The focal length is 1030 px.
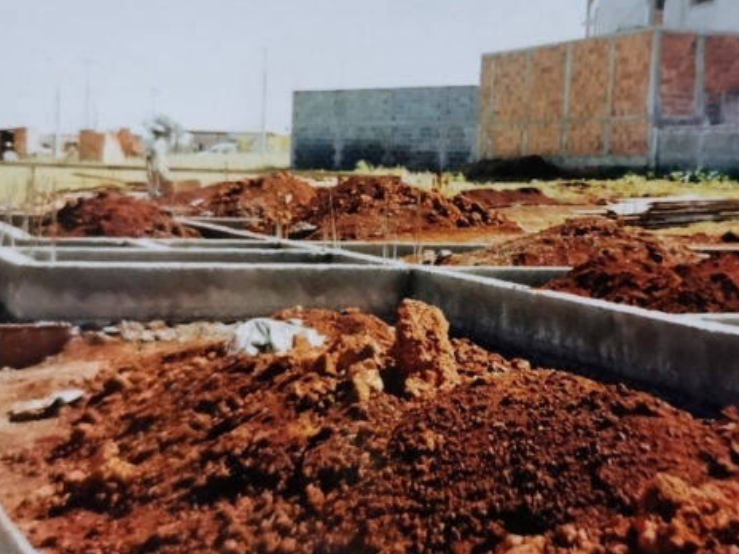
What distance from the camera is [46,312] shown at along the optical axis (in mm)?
7145

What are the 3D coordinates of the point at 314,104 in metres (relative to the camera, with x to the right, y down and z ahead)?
(-2.04, -6.47, 38.68)

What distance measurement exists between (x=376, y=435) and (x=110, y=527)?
1177mm

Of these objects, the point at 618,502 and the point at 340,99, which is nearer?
the point at 618,502

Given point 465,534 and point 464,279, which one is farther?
point 464,279

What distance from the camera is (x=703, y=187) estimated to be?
19.6 m

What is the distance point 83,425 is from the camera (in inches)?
215

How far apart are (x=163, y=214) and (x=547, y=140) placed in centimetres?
1793

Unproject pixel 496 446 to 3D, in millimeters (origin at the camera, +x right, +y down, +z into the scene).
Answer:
(485, 649, 3937)

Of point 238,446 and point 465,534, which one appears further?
point 238,446

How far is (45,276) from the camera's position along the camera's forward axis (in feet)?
23.4

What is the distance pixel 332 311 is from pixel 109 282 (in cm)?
153

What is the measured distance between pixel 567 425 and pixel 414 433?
64cm

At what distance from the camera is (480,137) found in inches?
1294

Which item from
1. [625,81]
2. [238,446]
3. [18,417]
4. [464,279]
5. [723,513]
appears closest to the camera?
[723,513]

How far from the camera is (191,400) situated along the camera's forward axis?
17.6 ft

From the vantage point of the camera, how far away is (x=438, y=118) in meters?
34.9

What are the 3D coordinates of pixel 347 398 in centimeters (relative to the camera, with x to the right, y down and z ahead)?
(-9, 55, 471)

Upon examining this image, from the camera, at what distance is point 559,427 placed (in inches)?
155

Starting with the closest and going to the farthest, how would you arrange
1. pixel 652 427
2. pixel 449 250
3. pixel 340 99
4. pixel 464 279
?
pixel 652 427 → pixel 464 279 → pixel 449 250 → pixel 340 99

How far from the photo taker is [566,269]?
314 inches

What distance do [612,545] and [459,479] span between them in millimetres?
758

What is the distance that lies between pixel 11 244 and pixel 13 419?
10.0 ft
